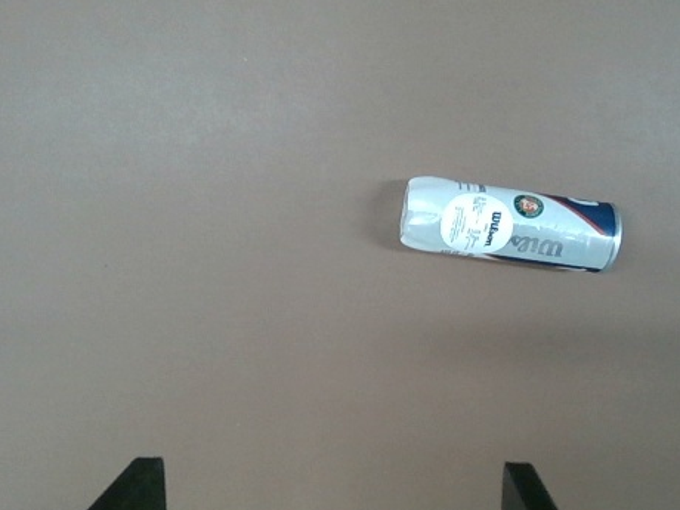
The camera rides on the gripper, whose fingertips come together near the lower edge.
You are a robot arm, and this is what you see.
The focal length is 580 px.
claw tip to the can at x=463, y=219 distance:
0.42 m.
